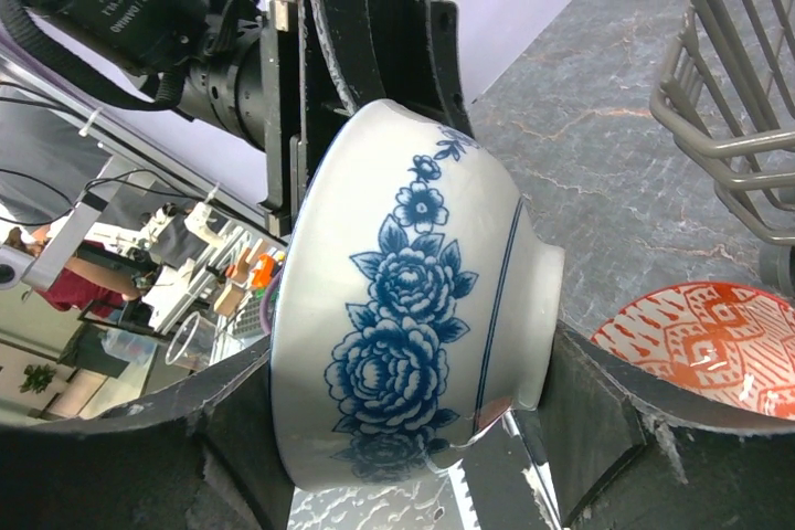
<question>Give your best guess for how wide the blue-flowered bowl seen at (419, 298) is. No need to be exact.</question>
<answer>6 cm.</answer>
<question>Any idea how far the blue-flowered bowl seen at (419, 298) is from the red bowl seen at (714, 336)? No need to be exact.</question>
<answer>18 cm.</answer>
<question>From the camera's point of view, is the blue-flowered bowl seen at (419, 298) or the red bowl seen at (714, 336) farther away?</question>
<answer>The red bowl.</answer>
